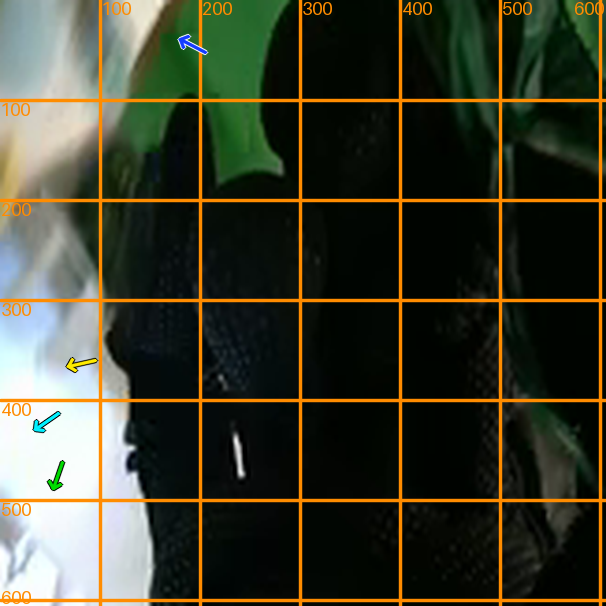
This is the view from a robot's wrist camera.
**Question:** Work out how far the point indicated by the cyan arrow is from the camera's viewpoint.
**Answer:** 3.04 meters

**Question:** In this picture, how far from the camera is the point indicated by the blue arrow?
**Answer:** 1.40 meters

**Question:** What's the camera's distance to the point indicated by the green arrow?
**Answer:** 3.14 meters

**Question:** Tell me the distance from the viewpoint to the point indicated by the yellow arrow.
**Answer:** 2.91 meters

